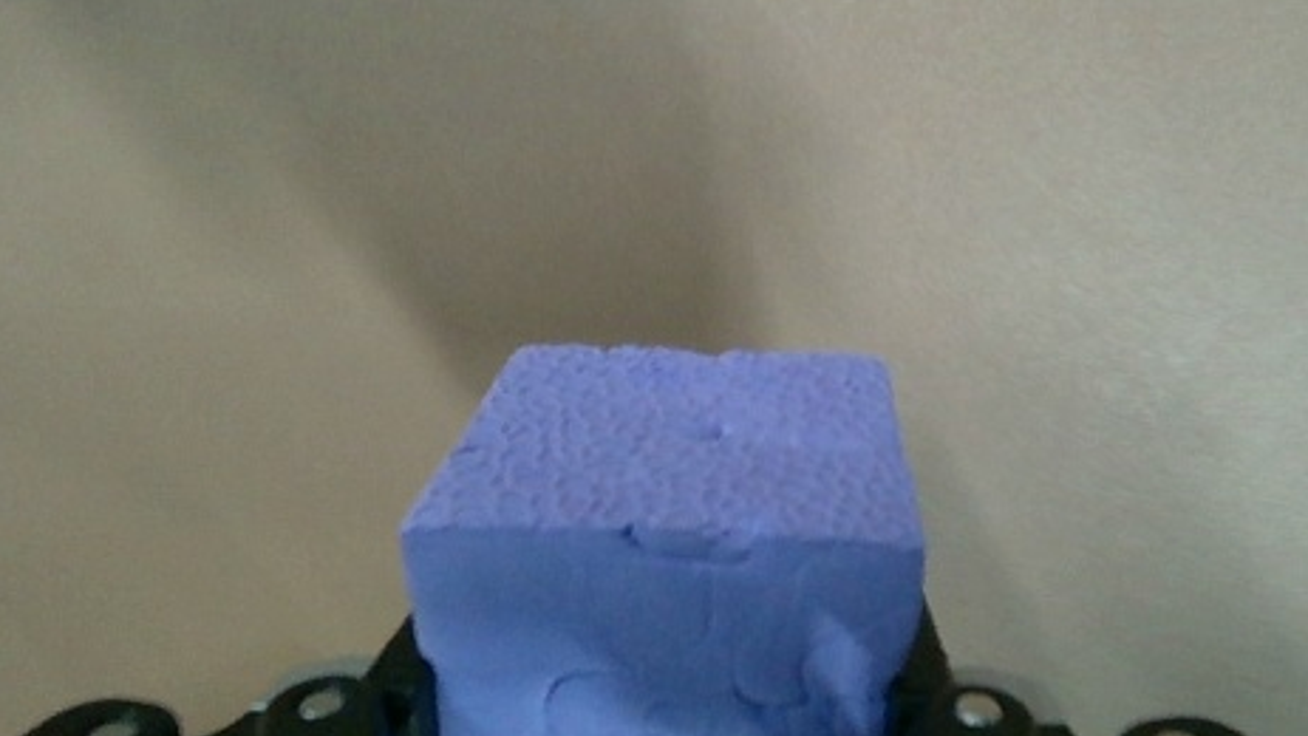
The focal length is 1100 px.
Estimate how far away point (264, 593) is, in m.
0.264
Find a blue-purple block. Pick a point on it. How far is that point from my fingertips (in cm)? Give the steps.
Where the fingertips would meet: at (681, 645), depth: about 16.4 cm
Blue-purple block: at (663, 550), depth: about 11.7 cm
Ahead = object depth - fingertip depth = 11.7 - 16.4 = -4.7 cm
Right of the fingertips: about 0.1 cm
Down from the fingertips: about -2.8 cm
Straight-line distance = sqrt(ahead^2 + right^2 + down^2) = sqrt((-4.7)^2 + 0.1^2 + (-2.8)^2) = 5.5 cm
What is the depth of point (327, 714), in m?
0.113
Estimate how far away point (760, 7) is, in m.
0.228
